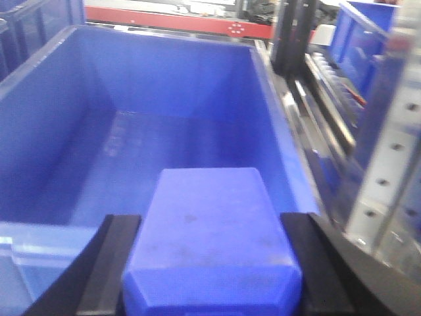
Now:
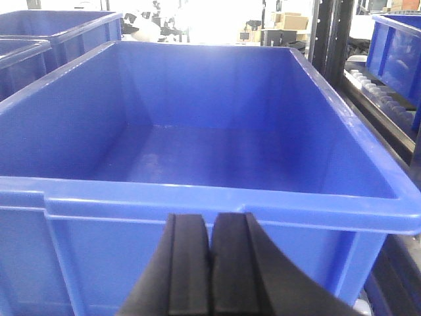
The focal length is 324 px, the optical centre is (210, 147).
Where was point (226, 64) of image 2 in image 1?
[190, 57]
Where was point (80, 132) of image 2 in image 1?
[41, 131]
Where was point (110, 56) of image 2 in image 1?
[71, 45]
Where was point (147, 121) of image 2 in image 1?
[110, 107]
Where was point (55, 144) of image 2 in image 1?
[17, 149]
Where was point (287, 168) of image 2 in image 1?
[240, 165]
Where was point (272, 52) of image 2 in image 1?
[233, 49]
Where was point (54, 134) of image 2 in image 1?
[15, 140]
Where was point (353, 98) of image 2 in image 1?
[311, 86]
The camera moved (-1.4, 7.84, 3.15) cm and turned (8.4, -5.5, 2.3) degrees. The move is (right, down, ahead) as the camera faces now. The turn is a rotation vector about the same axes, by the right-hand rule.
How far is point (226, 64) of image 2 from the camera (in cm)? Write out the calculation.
Match in image 1: (190, 57)
Lens distortion: small
With the camera's turn undone = (190, 57) rotated by (-8.4, 5.5, -2.3) degrees = (219, 107)
Disparity in y = 107 − 64 = 43 px
Pixels from centre = 107 − 147 = -40 px
Depth = (focal length × move down − pixels from centre × move ahead) ÷ disparity = (324 × 7.84 − (-40) × 3.15) ÷ 43 = (2540.16 − (-126)) ÷ 43 = 2666.16 ÷ 43 = 62.0 cm
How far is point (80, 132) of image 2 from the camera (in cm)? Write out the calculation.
Match in image 1: (41, 131)
Lens distortion: small
With the camera's turn undone = (41, 131) rotated by (-8.4, 5.5, -2.3) degrees = (79, 184)
Disparity in y = 184 − 132 = 52 px
Pixels from centre = 184 − 147 = 37 px
Depth = (focal length × move down − pixels from centre × move ahead) ÷ disparity = (324 × 7.84 − 37 × 3.15) ÷ 52 = (2540.16 − 116.55) ÷ 52 = 2423.61 ÷ 52 = 46.6 cm
